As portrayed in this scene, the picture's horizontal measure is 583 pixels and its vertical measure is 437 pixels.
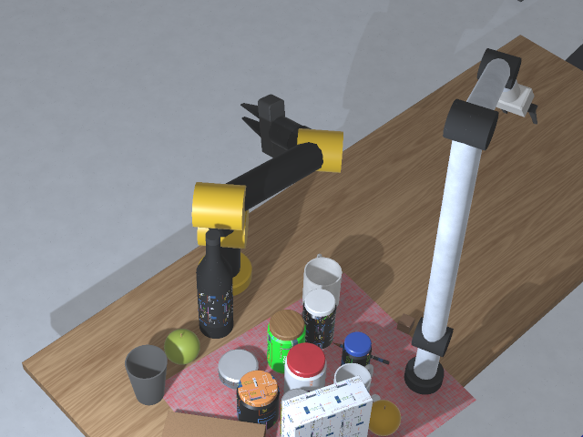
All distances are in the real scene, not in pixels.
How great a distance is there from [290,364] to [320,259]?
32.2 centimetres

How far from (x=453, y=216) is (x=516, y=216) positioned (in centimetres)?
85.7

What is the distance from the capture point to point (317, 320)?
217.8 centimetres

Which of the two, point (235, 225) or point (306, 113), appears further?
point (306, 113)

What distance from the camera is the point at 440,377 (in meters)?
2.181

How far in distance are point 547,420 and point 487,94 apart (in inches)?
59.47

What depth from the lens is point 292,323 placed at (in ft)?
7.029

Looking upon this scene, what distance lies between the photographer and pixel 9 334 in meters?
3.075

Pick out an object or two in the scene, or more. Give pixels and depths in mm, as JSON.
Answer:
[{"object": "mug", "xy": [322, 276], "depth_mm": 2354}, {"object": "cup", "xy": [146, 368], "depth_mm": 2161}]

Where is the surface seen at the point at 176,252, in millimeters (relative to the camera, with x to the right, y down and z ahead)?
(-368, 109, 3310)

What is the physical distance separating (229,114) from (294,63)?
384mm

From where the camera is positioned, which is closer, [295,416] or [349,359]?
[295,416]

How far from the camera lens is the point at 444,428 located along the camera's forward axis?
290.2 cm

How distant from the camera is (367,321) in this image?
2.318 meters

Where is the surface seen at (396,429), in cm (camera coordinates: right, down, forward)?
(21.3, 42.7, 209.8)

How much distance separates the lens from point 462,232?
1.786 metres

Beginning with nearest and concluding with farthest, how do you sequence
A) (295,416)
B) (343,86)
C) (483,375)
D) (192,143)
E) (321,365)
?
(295,416) → (321,365) → (483,375) → (192,143) → (343,86)

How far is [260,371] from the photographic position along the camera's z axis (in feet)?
6.864
